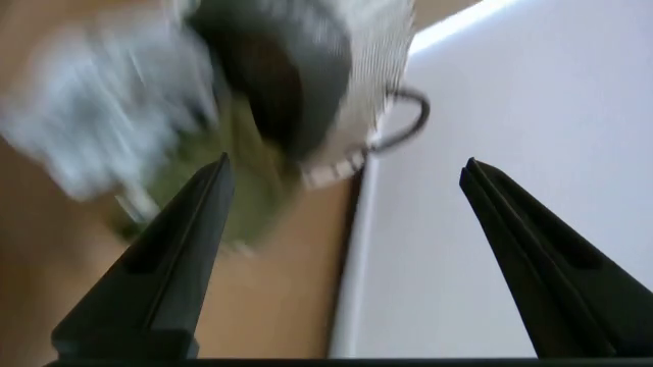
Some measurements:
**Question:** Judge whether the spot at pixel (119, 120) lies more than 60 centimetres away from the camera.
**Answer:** No.

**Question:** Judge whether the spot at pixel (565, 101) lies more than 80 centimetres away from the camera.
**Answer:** No.

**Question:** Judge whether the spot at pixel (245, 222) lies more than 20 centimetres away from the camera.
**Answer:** Yes.

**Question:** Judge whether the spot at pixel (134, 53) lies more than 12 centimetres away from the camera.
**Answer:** Yes.

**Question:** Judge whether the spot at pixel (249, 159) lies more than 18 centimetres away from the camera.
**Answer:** Yes.

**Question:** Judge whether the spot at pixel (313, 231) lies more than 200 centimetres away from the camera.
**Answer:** No.

